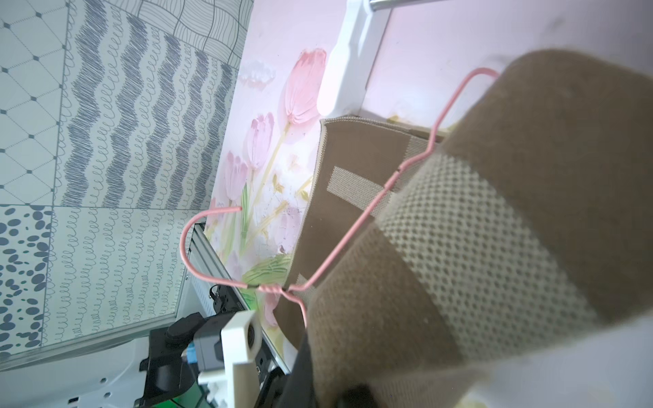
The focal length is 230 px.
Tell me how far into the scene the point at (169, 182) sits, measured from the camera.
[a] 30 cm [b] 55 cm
[b] 55 cm

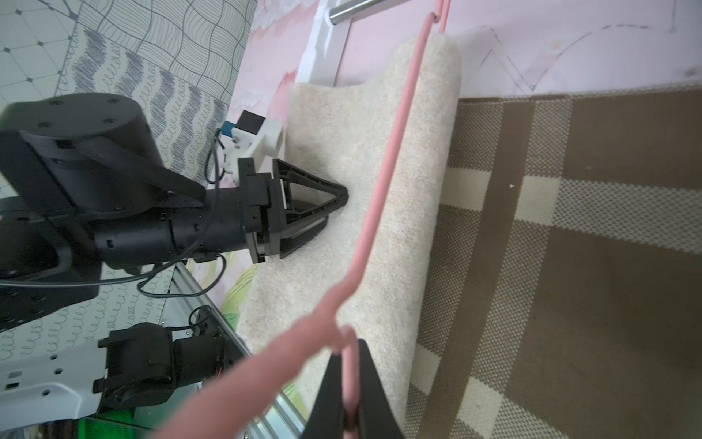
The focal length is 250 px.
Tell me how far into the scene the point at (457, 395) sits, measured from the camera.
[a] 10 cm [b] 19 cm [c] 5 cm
[b] 19 cm

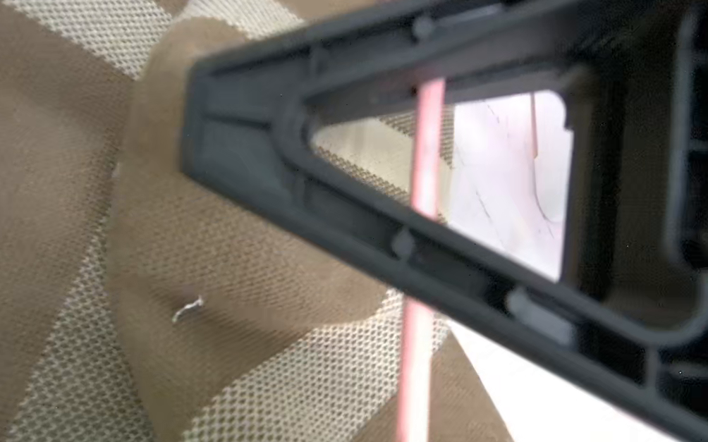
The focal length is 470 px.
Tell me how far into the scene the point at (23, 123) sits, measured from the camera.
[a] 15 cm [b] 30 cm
[a] 15 cm

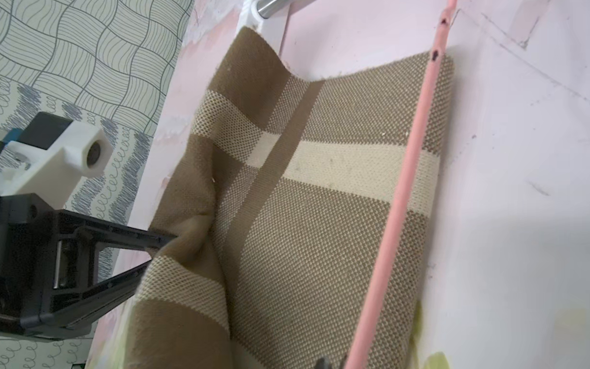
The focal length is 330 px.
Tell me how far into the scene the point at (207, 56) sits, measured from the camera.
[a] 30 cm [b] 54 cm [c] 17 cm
[b] 54 cm

